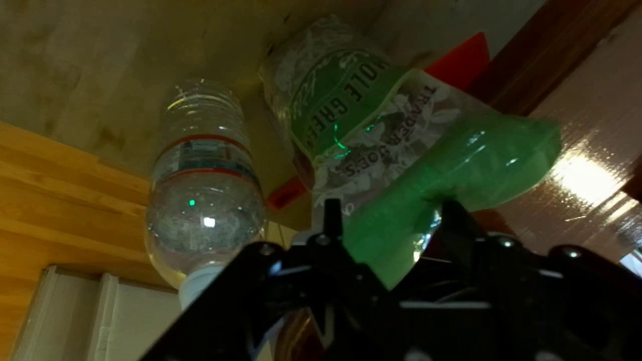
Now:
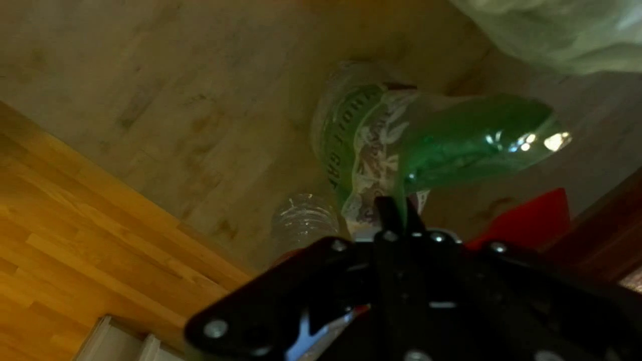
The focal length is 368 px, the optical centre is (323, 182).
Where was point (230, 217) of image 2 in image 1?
[110, 123]
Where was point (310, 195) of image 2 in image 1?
[201, 80]
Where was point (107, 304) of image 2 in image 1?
[46, 254]
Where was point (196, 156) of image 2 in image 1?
[31, 46]
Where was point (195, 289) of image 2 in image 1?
[139, 221]
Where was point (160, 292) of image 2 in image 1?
[101, 232]
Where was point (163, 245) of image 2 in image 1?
[89, 184]
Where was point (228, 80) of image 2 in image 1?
out of view
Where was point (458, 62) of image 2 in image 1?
out of view
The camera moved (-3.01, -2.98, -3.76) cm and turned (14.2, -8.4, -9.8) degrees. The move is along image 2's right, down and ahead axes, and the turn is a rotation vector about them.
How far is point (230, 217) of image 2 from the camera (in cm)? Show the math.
In image 1: (110, 123)
Lens distortion: small
Corrected for the turn = (110, 123) rotated by (-14.2, 8.4, 9.8) degrees = (184, 187)
Disparity in x = 184 - 230 = -46 px
Pixels from centre = 184 - 323 = -139 px
Depth = (focal length · move right - pixels from centre · move ahead) / disparity = (368 · (-3.01) - (-139) · (-3.76)) / (-46) = (-1107.68 - 522.64) / (-46) = -1630.32 / (-46) = 35.4 cm
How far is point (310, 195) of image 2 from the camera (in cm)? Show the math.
In image 1: (201, 80)
Lens distortion: small
Corrected for the turn = (201, 80) rotated by (-14.2, 8.4, 9.8) degrees = (272, 162)
Disparity in x = 272 - 310 = -38 px
Pixels from centre = 272 - 323 = -51 px
Depth = (focal length · move right - pixels from centre · move ahead) / disparity = (368 · (-3.01) - (-51) · (-3.76)) / (-38) = (-1107.68 - 191.76) / (-38) = -1299.44 / (-38) = 34.2 cm
